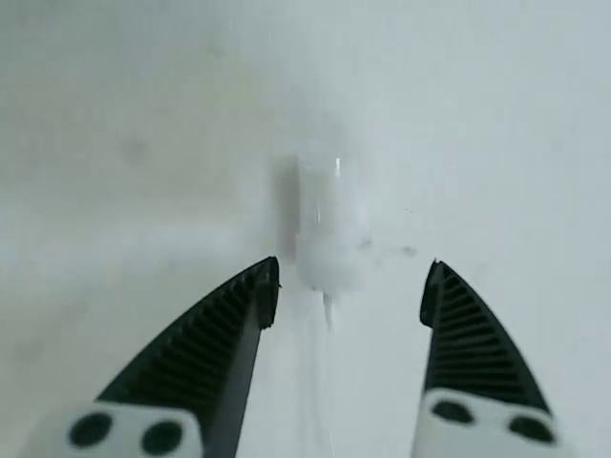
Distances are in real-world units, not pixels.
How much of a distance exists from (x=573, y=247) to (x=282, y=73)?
14.8 cm

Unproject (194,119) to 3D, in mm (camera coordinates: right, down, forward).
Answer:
(-39, -36, 142)

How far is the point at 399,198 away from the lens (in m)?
0.168

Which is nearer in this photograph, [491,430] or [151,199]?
[491,430]

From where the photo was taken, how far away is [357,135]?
6.21 inches

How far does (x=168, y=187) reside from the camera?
0.475 feet

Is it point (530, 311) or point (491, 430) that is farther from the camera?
point (530, 311)

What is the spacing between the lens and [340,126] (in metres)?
0.156

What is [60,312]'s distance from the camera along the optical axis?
0.145m

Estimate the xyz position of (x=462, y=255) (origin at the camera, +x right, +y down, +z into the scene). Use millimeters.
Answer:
(61, 11, 178)

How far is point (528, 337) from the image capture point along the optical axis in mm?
198

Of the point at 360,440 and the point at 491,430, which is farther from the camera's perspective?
the point at 360,440

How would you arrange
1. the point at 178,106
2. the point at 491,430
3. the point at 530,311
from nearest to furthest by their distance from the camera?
the point at 491,430 < the point at 178,106 < the point at 530,311

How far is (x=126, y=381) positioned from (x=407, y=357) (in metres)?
0.126

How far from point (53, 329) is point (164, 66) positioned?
0.095 meters

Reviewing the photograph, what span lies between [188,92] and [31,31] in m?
0.045

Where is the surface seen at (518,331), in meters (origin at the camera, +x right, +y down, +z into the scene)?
(0.093, 0.046, 0.196)

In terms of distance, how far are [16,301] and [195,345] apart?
83mm

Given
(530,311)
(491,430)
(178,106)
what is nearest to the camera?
(491,430)

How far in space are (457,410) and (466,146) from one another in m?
0.115

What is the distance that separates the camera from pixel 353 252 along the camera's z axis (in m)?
0.167

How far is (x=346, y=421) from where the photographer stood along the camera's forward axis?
183 mm

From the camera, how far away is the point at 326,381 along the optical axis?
177 mm
